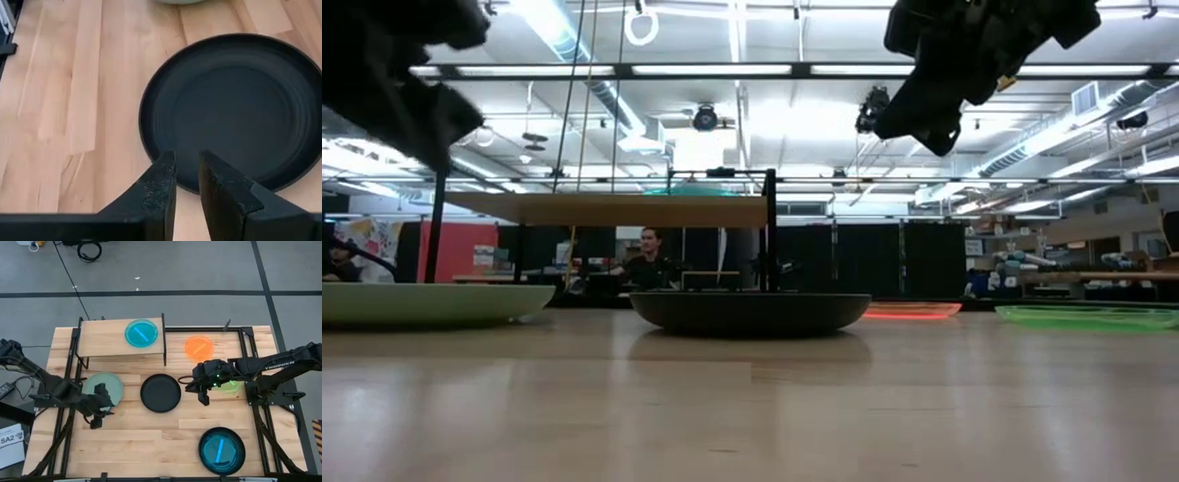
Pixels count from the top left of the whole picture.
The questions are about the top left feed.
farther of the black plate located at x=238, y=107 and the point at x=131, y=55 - The point at x=131, y=55
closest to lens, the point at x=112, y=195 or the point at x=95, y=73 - The point at x=112, y=195
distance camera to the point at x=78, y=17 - 472 millimeters
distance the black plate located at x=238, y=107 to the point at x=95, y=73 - 219 millimeters
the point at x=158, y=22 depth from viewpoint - 398 millimeters
